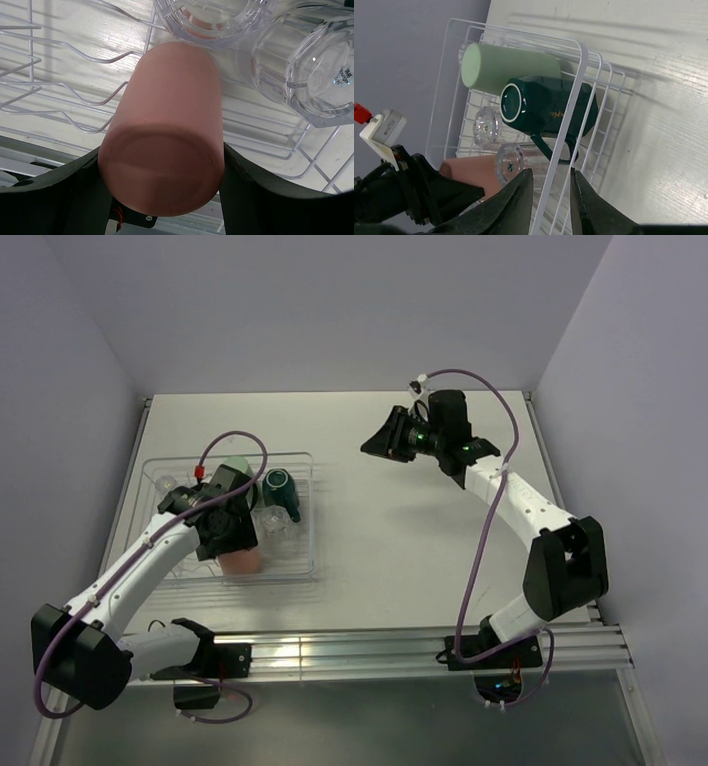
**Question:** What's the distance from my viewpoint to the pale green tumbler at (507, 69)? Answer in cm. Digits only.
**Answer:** 39.1

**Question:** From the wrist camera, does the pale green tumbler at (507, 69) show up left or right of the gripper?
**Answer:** left

